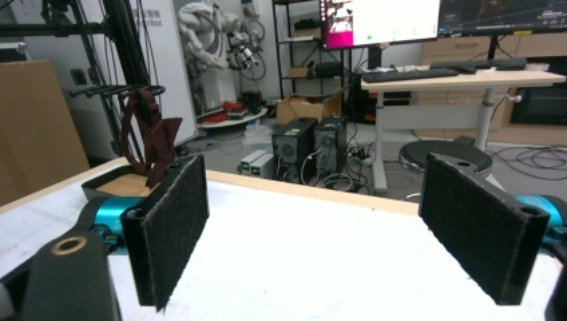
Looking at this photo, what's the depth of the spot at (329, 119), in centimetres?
194.4 centimetres, roughly.
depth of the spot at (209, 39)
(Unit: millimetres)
It's roughly 2775 millimetres from the lens.
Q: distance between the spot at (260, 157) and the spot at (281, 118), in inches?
Just about 38.2 inches.
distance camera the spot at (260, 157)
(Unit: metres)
1.939 metres from the camera.
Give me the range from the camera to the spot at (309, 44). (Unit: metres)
The spot at (309, 44) sits about 3.193 metres away.
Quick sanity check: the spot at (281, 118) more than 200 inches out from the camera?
No
